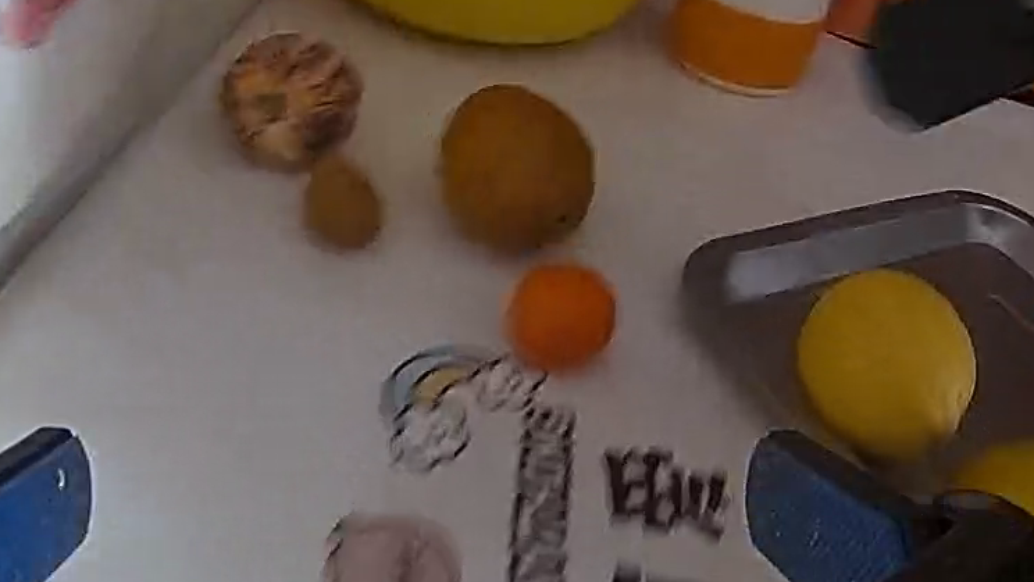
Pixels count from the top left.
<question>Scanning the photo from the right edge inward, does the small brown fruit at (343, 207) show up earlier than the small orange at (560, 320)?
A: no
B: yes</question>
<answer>A: no</answer>
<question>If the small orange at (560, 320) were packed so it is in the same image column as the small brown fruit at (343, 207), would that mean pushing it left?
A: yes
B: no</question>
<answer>A: yes</answer>
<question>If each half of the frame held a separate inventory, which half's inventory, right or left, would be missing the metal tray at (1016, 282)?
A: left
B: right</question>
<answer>A: left</answer>
